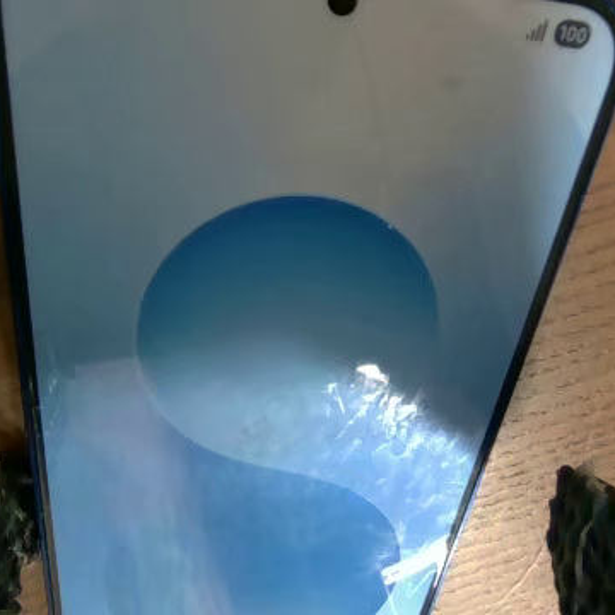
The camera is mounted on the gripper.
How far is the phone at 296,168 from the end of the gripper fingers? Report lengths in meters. 0.06
